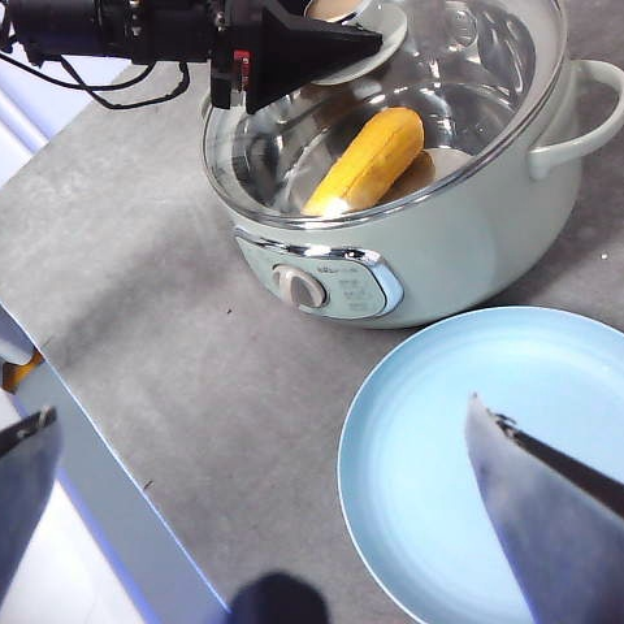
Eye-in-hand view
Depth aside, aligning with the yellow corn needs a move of 7.2 centimetres right and 2.1 centimetres up.
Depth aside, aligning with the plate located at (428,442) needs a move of 10.2 centimetres right and 14.3 centimetres down.
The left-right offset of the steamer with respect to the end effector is 9.7 centimetres right.
